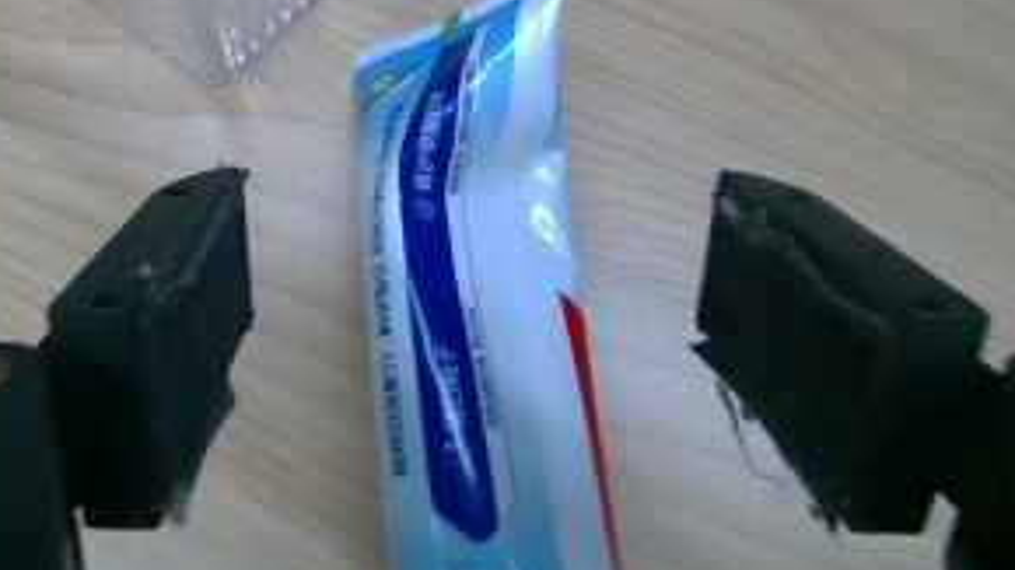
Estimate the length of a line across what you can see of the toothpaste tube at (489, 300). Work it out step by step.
Actual size ≈ 4.3 cm
Edges: (369, 312), (575, 292)
Apparent size = √((575 − 369)² + (312 − 292)²) = 207 px
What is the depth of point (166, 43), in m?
0.186
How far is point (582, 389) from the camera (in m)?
0.144
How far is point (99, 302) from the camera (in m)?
0.069
